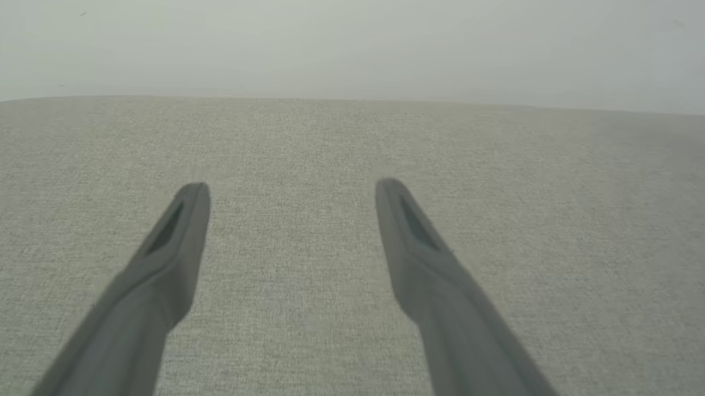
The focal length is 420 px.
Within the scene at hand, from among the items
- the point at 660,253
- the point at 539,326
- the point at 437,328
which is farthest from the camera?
the point at 660,253

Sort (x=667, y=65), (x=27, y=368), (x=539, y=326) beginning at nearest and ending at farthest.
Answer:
(x=27, y=368) → (x=539, y=326) → (x=667, y=65)

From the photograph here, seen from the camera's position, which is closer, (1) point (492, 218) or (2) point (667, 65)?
(1) point (492, 218)

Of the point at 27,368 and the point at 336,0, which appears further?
the point at 336,0

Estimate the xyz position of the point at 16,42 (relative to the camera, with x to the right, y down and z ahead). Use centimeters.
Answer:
(-49.6, -22.9, 55.4)

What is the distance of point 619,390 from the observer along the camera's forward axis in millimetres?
222

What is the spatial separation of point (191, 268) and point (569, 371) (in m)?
0.212

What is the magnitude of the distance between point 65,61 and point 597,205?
2.282 feet

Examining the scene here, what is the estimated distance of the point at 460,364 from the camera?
67 millimetres

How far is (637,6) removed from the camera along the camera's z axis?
61.4 centimetres

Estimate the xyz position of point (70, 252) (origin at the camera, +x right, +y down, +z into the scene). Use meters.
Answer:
(-0.173, 0.034, 0.246)

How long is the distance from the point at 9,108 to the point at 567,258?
536mm

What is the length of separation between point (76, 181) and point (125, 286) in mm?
286

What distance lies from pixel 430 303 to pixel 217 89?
2.039 ft

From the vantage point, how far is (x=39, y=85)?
59.8cm

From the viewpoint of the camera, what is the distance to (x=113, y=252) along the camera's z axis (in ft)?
0.815

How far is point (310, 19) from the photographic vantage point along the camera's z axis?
0.574m

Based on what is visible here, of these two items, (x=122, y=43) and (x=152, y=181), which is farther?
(x=122, y=43)

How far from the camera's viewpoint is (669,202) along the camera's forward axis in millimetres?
344

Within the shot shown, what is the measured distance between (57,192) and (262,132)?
6.84 inches

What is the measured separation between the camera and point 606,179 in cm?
36.2

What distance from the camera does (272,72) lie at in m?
0.618

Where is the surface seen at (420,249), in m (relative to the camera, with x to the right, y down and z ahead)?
(0.013, 0.010, 0.082)
